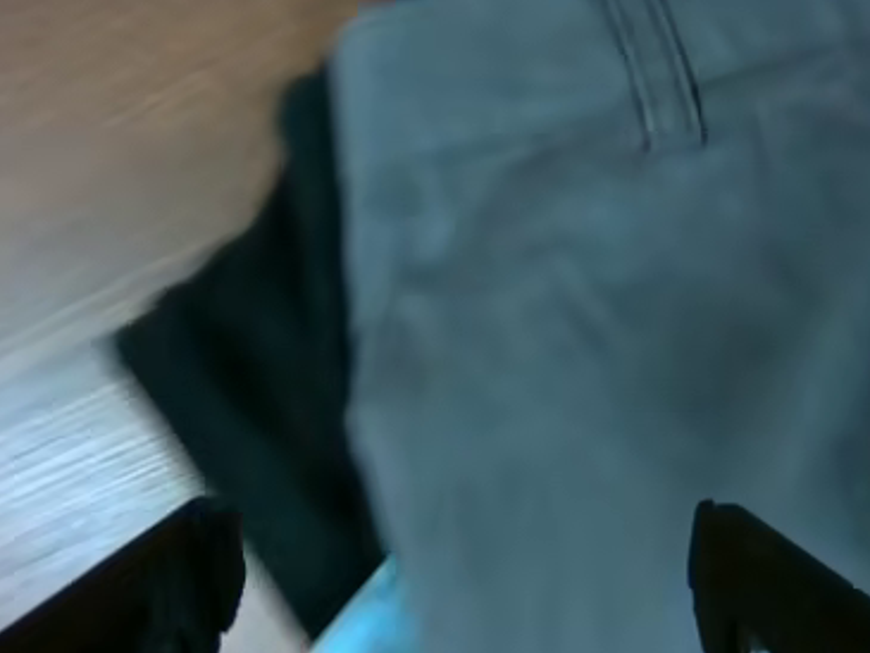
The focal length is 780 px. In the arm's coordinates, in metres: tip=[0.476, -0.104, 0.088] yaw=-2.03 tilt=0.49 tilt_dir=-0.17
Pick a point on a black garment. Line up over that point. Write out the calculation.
Black garment: at (237, 351)
Spot straight below the gripper: (512, 435)
Error right in the picture ≈ -0.070 m
Error up in the picture ≈ 0.015 m
Picture right, in the arm's axes = (cos(yaw), sin(yaw)) = (cos(-2.03), sin(-2.03)) = (-0.443, -0.896)
Picture up, in the arm's axes = (-sin(yaw), cos(yaw)) = (0.896, -0.443)
Move = error right * picture right + error up * picture up = -0.070 * (-0.443, -0.896) + 0.015 * (0.896, -0.443) = (0.044, 0.056) m
New position = tip + move = (0.476, -0.104) + (0.044, 0.056) = (0.520, -0.048) m
Length of the move = sqrt(0.044^2 + 0.056^2) = 0.071 m
Lined up before moving (within 0.02 m)? 0.071 >= 0.02, so no
